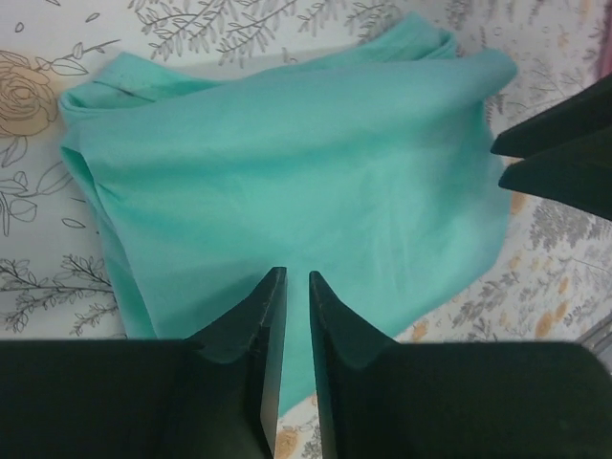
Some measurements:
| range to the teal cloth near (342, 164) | 7.5 inches |
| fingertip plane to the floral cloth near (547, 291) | 5.6 inches |
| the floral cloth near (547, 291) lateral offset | 11.4 inches to the right |
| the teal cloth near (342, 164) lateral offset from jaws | 0.9 inches to the right |
